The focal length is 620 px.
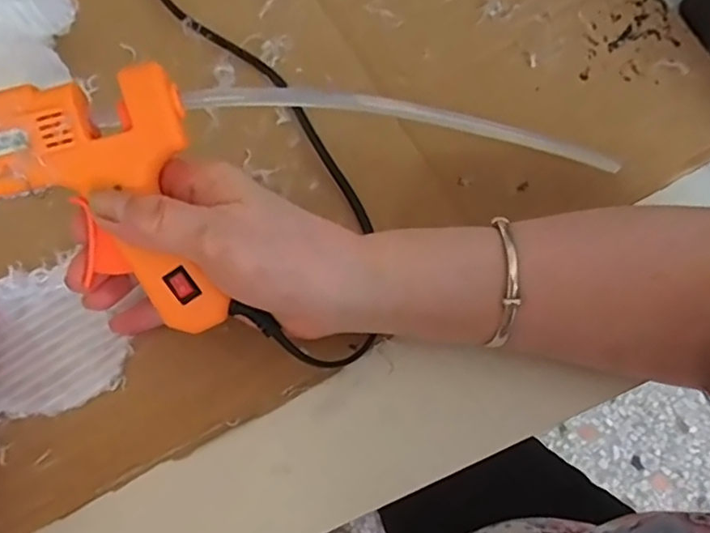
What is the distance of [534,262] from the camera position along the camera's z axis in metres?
0.278

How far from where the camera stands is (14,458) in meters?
0.298

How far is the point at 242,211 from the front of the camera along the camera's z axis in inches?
10.23

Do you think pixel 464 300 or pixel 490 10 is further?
pixel 490 10

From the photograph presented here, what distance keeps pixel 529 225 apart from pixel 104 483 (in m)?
0.239

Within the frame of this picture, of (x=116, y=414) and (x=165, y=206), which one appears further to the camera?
(x=116, y=414)

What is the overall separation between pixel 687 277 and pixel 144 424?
10.38 inches

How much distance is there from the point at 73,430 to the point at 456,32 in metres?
0.318

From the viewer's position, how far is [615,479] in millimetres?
1050

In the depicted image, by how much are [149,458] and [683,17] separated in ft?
1.356

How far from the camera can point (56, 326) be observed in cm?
32.5

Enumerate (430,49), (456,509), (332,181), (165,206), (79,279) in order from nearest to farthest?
(165,206)
(79,279)
(332,181)
(430,49)
(456,509)

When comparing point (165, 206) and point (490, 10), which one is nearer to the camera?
point (165, 206)

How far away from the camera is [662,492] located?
1043mm

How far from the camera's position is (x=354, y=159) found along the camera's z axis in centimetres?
35.9

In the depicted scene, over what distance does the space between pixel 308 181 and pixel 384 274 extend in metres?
0.108

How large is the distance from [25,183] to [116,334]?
0.290ft

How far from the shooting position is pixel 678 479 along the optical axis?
104.7 centimetres

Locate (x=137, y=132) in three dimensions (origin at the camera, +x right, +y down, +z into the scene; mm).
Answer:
(-89, -54, 268)

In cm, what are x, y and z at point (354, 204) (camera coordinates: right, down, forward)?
(0.0, -3.3, 35.3)

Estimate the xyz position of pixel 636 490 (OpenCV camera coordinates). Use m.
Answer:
(0.497, 0.395, 1.041)

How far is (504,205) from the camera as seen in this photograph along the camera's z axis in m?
0.364

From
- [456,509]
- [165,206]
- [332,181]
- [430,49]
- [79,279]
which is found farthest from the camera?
[456,509]
